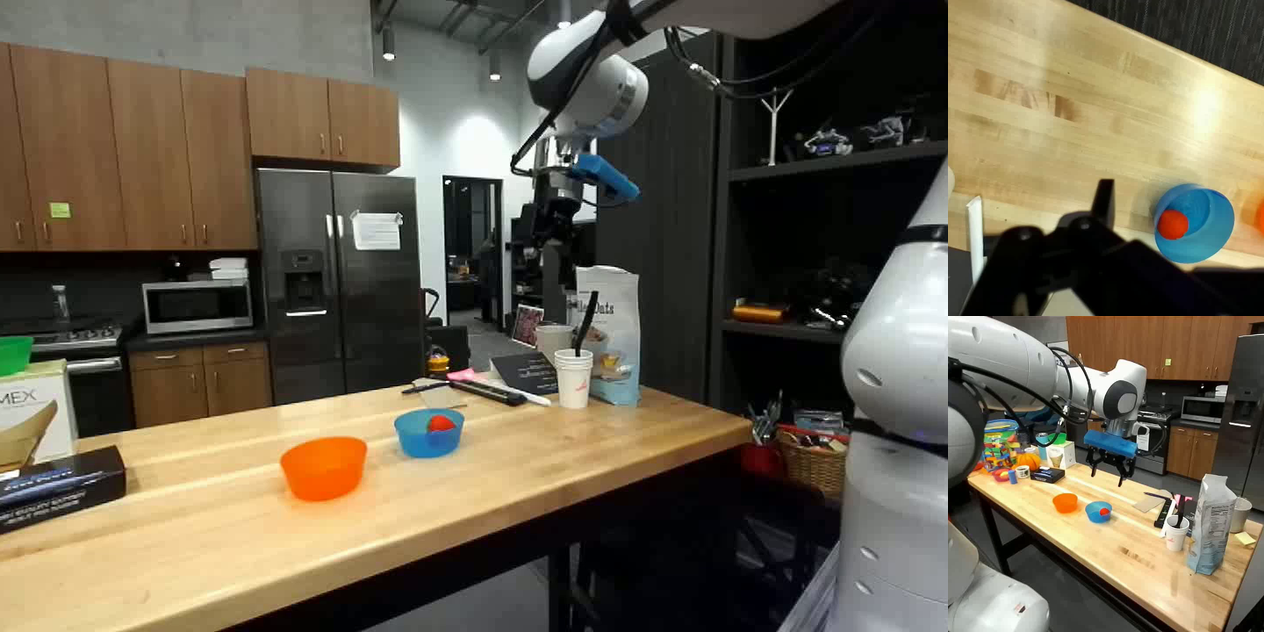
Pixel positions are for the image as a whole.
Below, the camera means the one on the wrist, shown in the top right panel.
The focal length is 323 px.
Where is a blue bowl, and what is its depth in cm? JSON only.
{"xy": [1210, 236], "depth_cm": 49.7}
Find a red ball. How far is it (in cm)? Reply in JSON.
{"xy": [1173, 224], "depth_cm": 44.7}
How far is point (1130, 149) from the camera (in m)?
0.441
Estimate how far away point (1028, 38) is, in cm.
36.8
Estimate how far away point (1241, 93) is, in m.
0.459
